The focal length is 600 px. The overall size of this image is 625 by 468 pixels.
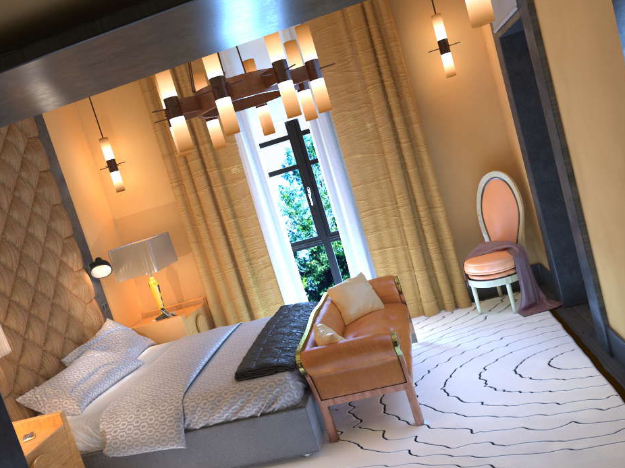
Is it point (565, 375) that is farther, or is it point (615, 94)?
point (565, 375)

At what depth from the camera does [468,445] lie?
3166 millimetres

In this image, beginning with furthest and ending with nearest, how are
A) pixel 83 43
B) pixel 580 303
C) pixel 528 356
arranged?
pixel 580 303 → pixel 528 356 → pixel 83 43

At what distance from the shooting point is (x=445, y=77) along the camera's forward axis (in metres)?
5.40

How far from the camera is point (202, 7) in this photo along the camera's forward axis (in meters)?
1.46

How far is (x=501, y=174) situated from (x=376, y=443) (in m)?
2.79

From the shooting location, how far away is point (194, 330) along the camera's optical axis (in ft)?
18.3

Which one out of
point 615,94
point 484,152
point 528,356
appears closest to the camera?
point 615,94

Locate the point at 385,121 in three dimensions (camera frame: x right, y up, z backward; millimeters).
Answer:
(640, 991, -5312)

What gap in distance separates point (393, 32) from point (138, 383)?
3.54m

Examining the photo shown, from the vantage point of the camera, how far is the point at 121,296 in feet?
19.1

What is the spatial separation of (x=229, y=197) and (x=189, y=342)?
5.39ft

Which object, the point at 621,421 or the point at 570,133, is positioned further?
the point at 570,133

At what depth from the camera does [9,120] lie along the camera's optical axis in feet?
6.77

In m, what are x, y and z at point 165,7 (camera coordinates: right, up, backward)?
(-0.35, 0.53, -1.41)

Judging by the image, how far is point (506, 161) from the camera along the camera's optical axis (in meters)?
5.43

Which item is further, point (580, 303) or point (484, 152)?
point (484, 152)

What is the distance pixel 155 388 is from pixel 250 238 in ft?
7.16

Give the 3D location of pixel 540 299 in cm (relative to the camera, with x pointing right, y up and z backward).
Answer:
(191, -55, -502)

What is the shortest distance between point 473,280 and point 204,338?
228 cm

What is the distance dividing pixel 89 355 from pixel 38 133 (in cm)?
197

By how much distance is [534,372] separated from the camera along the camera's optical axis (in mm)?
3786

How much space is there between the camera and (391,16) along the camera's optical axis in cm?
522
